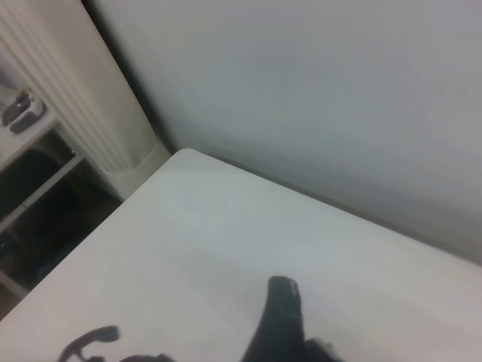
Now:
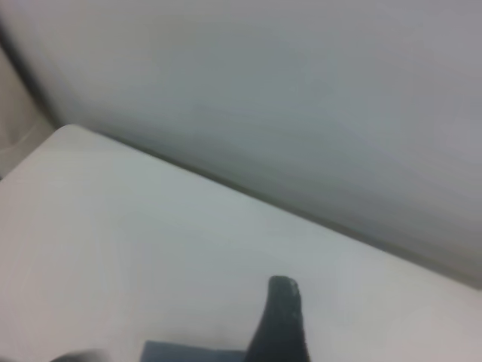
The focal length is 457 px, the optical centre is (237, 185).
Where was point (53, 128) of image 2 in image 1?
[170, 153]
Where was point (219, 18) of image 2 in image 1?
[349, 43]
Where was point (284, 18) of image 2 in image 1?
[423, 40]
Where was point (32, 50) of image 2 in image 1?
[154, 81]
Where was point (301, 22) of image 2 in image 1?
[443, 43]
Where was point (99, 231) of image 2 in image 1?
[216, 252]
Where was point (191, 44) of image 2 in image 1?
[315, 70]
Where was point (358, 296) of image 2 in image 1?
out of view
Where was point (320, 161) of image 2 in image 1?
[453, 187]
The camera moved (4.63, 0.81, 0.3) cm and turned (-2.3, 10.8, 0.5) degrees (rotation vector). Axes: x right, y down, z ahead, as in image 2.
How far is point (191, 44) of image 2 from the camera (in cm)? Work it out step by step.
In image 1: (315, 70)
Lens distortion: small
With the camera's turn undone = (315, 70) rotated by (2.3, -10.8, -0.5) degrees = (227, 52)
Parallax in x = 227 - 191 = 36 px
Pixels from centre = 227 - 237 = -10 px
Depth = (focal length * move right - pixels from centre * move ahead) / parallax = (457 * 4.63 - (-10) * 0.3) / 36 = (2115.91 - (-3)) / 36 = 2118.91 / 36 = 58.9 cm
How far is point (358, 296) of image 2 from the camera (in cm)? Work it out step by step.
In image 1: out of view, so can't triangulate
Estimated depth: about 55.8 cm
